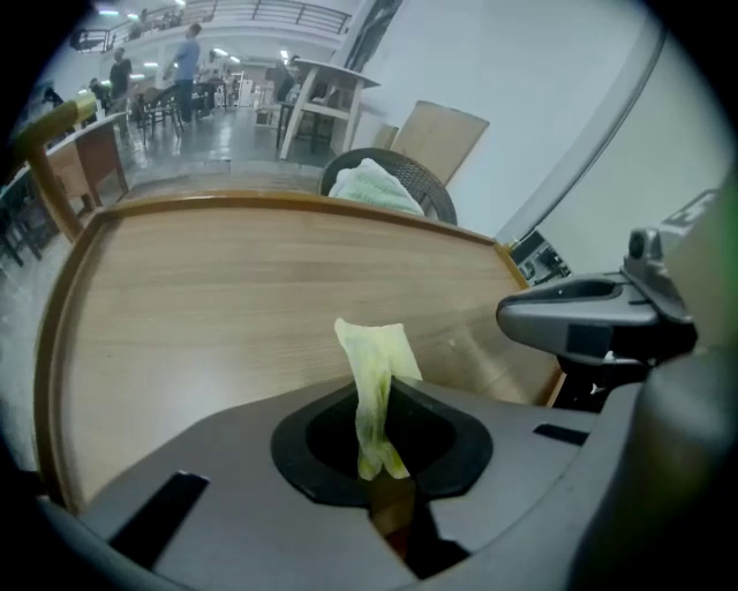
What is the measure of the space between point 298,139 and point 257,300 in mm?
2382

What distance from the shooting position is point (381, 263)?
0.565 ft

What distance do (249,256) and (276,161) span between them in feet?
5.070

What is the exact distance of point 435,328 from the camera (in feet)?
0.508

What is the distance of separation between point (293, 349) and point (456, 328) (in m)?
0.148

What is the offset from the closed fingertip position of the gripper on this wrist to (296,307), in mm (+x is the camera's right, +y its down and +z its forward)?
(-63, -42, 11)

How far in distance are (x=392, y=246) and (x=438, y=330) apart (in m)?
0.103

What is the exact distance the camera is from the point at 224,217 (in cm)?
13.2

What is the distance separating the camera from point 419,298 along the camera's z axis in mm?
167

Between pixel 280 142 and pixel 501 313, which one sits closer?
pixel 501 313

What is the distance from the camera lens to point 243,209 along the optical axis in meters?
0.143

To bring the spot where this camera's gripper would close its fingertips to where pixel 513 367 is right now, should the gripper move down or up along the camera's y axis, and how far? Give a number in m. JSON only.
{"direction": "down", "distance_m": 0.036}

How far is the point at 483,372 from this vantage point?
147mm

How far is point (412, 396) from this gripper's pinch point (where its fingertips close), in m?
0.036

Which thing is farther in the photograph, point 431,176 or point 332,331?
point 431,176

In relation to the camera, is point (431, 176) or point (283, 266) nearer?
point (283, 266)

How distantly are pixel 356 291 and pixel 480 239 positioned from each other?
0.277 meters

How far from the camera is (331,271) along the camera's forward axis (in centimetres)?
14.7

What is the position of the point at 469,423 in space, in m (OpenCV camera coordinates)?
(0.034, 0.046, 0.048)

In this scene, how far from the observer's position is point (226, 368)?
8.4 centimetres

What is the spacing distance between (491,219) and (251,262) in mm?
735

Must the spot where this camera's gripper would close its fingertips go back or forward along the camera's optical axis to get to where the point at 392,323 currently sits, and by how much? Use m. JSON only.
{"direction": "forward", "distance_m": 0.031}

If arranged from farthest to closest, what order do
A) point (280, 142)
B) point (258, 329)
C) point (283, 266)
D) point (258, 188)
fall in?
point (280, 142), point (258, 188), point (283, 266), point (258, 329)

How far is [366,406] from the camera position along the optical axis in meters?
0.085

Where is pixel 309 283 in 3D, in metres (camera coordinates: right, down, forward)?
(-0.050, -0.007, 0.134)

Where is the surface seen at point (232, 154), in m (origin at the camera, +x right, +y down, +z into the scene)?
(-1.189, -1.180, 1.003)

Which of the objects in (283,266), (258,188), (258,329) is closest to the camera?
(258,329)
